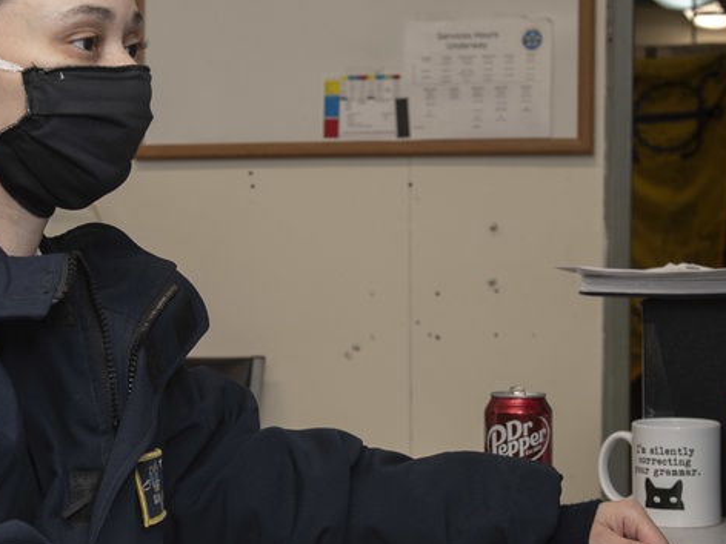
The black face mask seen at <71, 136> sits 1.65 m from the camera.
